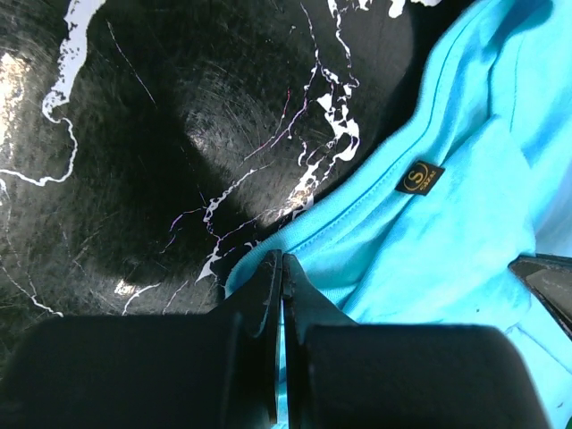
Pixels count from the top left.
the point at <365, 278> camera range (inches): 7
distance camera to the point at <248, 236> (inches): 6
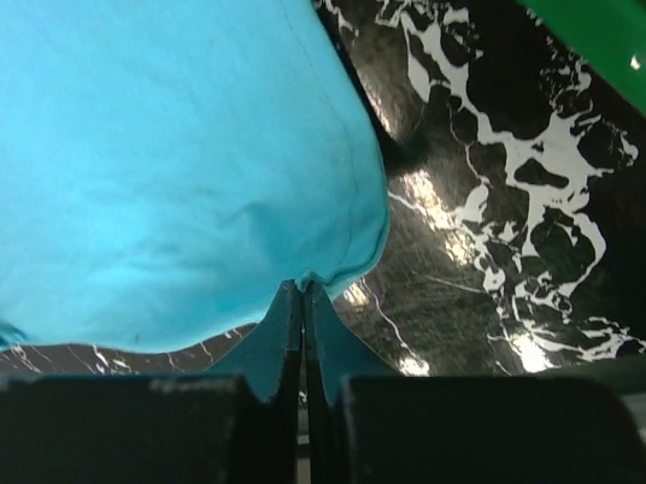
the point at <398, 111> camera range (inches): 7
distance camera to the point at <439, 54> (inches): 6
